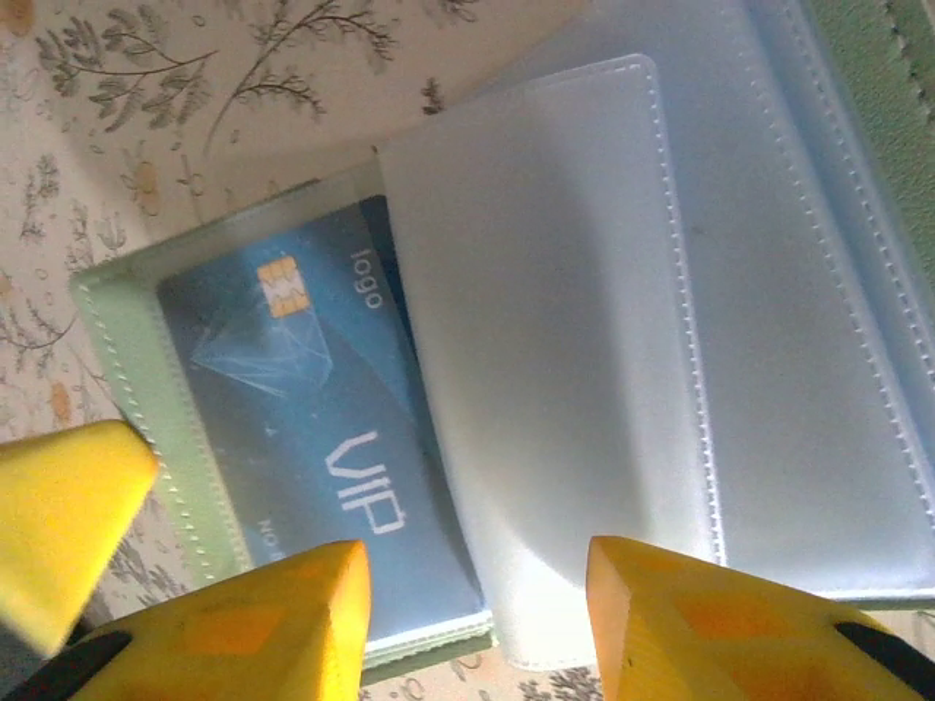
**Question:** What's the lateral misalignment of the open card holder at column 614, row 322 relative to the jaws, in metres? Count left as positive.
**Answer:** -0.022

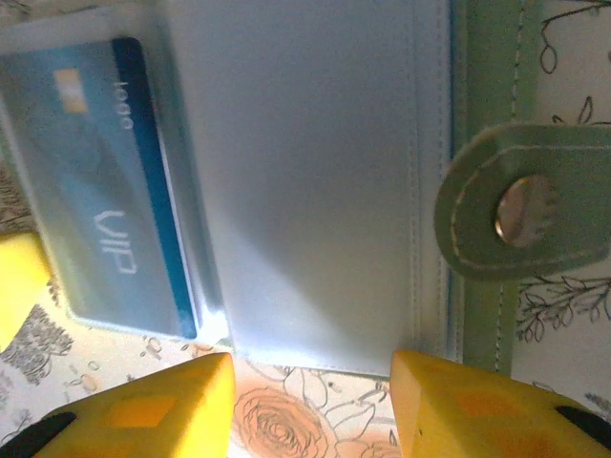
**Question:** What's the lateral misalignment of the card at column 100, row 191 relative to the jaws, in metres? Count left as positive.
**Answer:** +0.060

